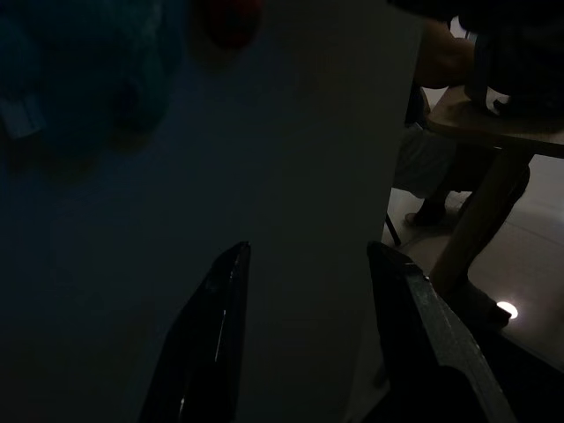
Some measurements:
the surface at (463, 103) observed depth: 60 centimetres.
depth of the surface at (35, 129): 17 centimetres.
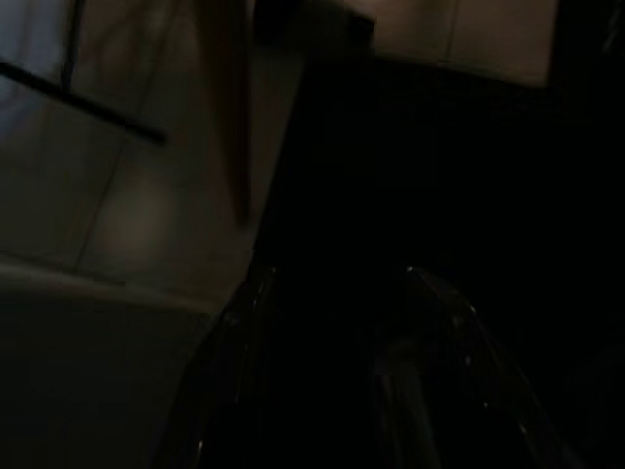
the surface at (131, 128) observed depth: 77 centimetres.
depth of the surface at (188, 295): 69 centimetres.
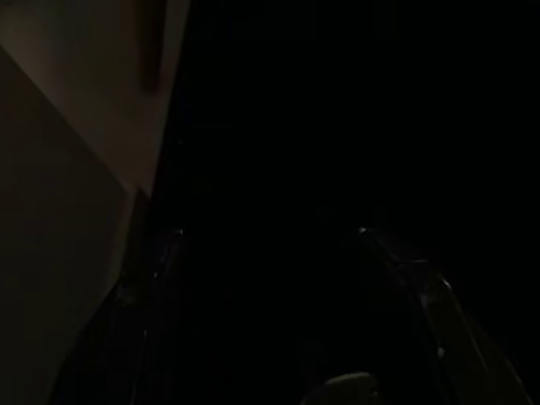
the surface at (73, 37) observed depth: 74 centimetres.
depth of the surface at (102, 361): 7 centimetres.
